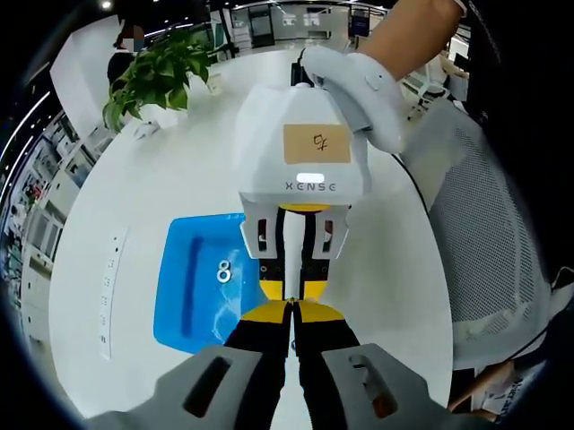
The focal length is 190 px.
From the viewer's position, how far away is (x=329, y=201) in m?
0.076

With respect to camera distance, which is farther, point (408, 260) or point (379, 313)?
point (408, 260)

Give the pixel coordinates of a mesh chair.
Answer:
(489, 243)

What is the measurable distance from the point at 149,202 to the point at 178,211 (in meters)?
0.102

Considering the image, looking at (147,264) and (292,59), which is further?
(292,59)

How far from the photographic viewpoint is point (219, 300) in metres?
0.215

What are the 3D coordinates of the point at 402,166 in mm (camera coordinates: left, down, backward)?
(-216, -97, -314)

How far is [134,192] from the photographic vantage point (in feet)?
1.138

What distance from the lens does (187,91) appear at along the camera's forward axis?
40.0 centimetres

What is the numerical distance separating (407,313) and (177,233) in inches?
12.74

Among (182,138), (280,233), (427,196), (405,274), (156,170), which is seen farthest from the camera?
(182,138)

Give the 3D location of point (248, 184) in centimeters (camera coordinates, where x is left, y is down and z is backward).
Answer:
(1.7, -1.2, -7.4)

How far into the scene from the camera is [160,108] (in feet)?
1.407

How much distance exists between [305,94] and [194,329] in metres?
0.271

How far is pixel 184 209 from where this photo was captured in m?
0.301

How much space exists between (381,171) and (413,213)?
98mm

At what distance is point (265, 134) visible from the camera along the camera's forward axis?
0.072m

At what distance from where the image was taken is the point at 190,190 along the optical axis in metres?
0.324
